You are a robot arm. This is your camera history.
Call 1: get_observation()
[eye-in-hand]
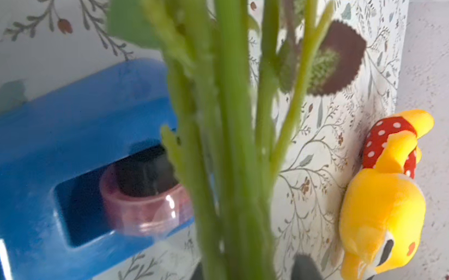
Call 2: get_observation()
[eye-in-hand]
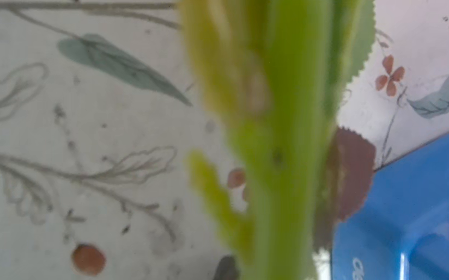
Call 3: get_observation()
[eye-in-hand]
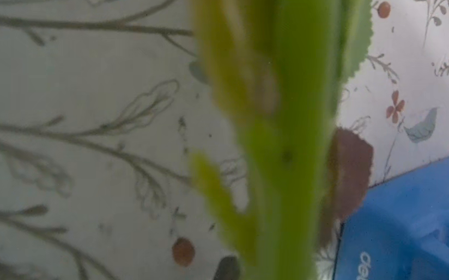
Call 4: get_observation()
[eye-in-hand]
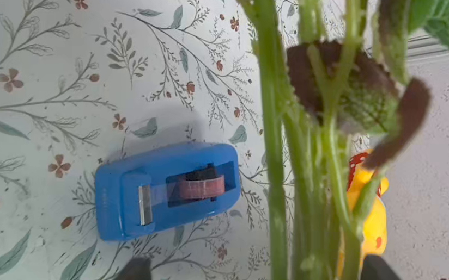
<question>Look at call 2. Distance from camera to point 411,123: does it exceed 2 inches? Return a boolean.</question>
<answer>True</answer>
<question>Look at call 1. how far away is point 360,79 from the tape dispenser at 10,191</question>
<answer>Approximately 15 inches.</answer>
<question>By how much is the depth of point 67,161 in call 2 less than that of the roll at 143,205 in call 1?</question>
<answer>2 inches.</answer>
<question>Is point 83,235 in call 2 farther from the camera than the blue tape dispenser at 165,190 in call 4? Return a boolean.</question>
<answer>False</answer>
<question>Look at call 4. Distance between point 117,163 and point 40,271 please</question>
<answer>Approximately 3 inches.</answer>
